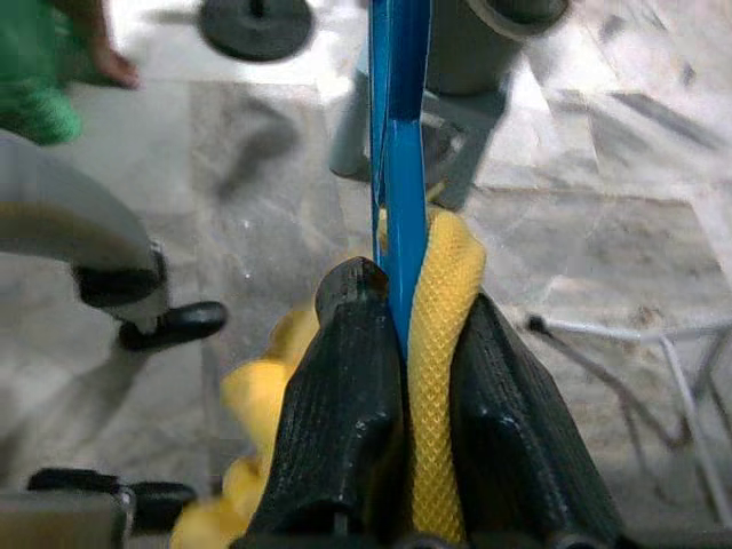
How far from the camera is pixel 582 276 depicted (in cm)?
98.7

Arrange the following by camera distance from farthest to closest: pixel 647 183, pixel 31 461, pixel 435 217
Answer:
pixel 647 183
pixel 31 461
pixel 435 217

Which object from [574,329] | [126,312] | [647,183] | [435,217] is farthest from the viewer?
[647,183]

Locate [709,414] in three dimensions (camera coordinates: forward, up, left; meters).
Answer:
(0.896, -0.281, -0.670)

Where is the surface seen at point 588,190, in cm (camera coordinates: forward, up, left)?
(107.6, 18.6, -52.2)

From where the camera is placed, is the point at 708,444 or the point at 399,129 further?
the point at 708,444

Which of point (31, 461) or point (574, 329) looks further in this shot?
point (574, 329)

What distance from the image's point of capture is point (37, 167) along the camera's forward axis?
0.365 metres

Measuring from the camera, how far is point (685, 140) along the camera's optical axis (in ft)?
3.862

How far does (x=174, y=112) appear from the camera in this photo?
1.013 m

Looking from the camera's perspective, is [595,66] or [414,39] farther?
[595,66]

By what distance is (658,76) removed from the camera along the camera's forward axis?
125.6 centimetres

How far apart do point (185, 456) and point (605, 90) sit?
4.228 ft

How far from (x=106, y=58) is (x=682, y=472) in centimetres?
141.1

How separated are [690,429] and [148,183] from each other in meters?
1.176

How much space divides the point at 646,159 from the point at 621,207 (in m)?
0.174

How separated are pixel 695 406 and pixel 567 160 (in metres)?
0.587

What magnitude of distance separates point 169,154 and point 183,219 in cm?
15.8

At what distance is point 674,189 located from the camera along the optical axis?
3.647 feet

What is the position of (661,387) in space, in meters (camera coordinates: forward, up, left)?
(0.913, -0.233, -0.588)

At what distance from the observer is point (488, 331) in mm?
64

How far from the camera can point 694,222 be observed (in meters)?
1.082

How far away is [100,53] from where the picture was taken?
961 mm
